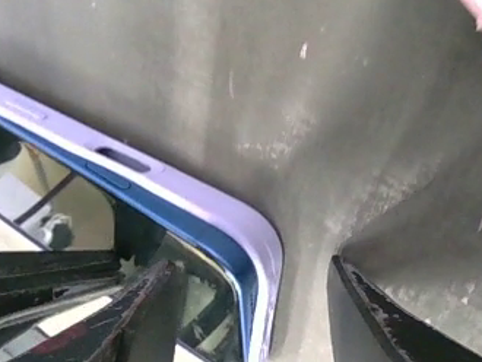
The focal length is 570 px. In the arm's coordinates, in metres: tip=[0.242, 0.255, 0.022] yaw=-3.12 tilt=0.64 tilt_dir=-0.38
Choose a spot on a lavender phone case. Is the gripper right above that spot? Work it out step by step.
Lavender phone case: at (129, 168)
Going straight down, the gripper lands at: (260, 267)
Offset right in the image: about -0.047 m
Offset up in the image: about 0.013 m
Image right, in the arm's axes = (cos(yaw), sin(yaw)) = (cos(-3.12), sin(-3.12)) = (-1.000, -0.022)
Image up, in the arm's axes = (-sin(yaw), cos(yaw)) = (0.022, -1.000)
Move = offset right * image right + offset up * image up = -0.047 * (-1.000, -0.022) + 0.013 * (0.022, -1.000) = (0.047, -0.012) m
Target = tip + move = (0.242, 0.255) + (0.047, -0.012) = (0.289, 0.243) m
Length of the move = sqrt(0.047^2 + (-0.012)^2) = 0.049 m
Lined up (within 0.02 m)? 0.049 >= 0.02, so no
